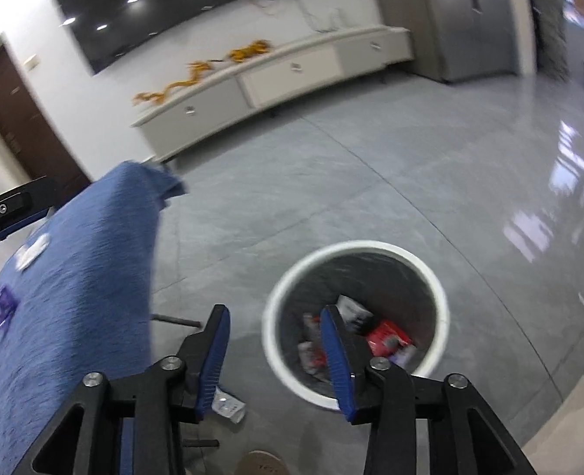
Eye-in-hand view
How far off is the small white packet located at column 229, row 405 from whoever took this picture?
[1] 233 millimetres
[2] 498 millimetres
[2]
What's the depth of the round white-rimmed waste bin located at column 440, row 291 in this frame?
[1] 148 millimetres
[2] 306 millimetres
[2]
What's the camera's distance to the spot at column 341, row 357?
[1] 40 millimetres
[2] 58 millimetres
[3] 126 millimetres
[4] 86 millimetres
[4]
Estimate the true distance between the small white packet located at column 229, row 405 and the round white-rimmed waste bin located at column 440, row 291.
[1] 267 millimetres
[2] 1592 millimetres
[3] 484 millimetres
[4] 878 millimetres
[3]
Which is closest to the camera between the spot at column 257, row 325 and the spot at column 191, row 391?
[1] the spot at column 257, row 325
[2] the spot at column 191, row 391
[2]
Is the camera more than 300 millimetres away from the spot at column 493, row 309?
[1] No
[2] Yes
[2]
